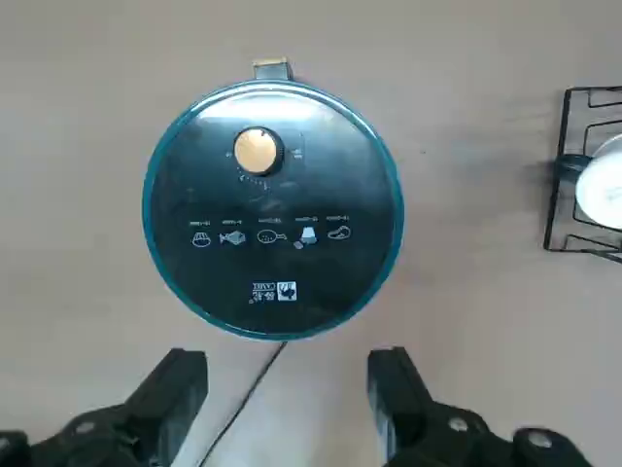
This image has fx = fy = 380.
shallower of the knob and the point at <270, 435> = The knob
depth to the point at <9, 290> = 0.61 m
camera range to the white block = Not found
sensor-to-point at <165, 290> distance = 0.60 m
